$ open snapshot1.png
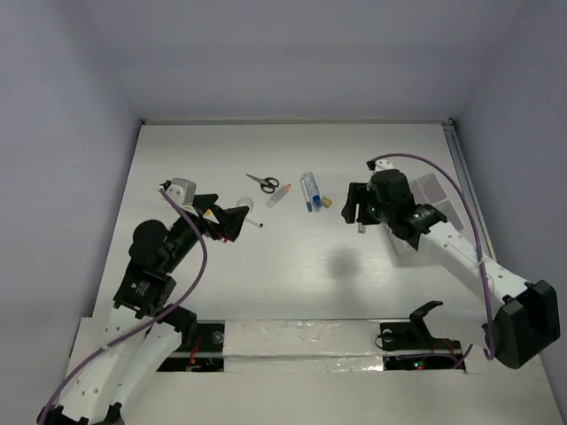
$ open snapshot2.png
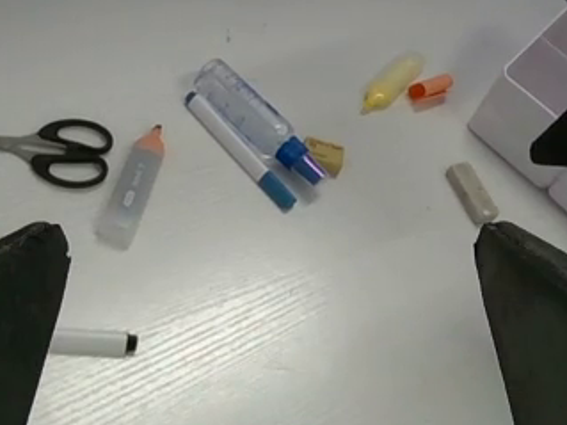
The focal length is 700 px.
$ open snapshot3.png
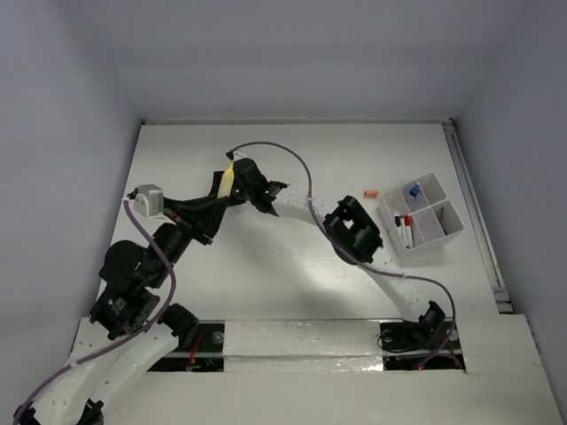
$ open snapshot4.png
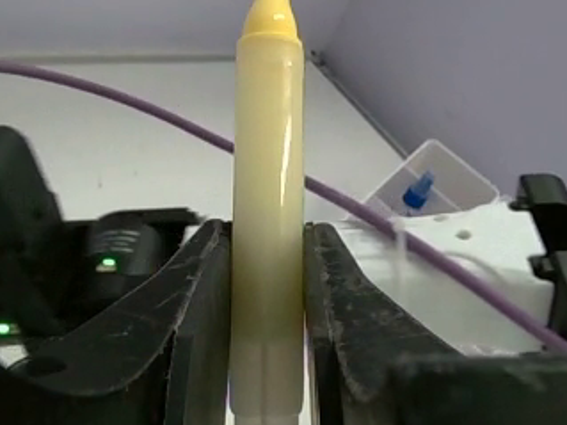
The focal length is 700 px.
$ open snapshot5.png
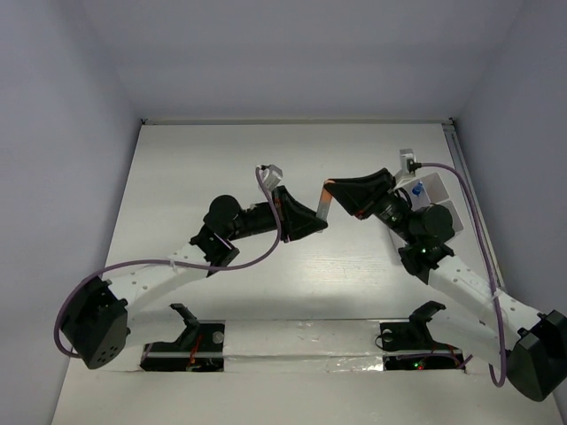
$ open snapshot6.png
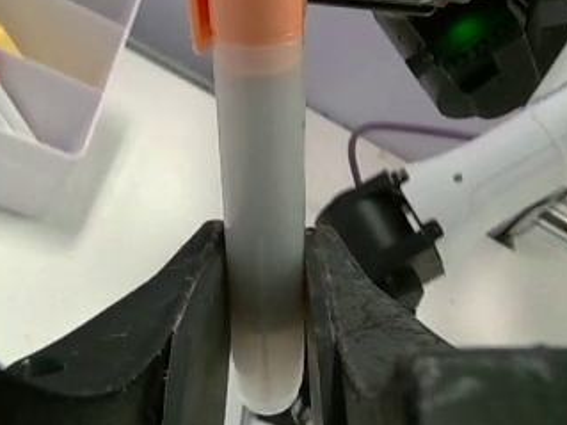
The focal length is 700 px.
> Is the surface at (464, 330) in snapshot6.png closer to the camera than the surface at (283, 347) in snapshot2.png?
No
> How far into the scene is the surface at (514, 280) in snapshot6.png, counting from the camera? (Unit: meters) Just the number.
0.795
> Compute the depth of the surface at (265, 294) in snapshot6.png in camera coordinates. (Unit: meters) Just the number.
0.132
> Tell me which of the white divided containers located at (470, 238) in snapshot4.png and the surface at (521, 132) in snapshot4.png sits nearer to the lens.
white divided containers located at (470, 238) in snapshot4.png
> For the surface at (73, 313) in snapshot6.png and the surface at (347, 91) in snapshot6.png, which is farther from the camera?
surface at (347, 91) in snapshot6.png
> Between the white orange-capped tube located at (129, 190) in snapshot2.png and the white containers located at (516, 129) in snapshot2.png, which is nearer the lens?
white orange-capped tube
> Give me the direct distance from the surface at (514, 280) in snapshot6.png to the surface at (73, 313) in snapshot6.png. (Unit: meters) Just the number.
0.523
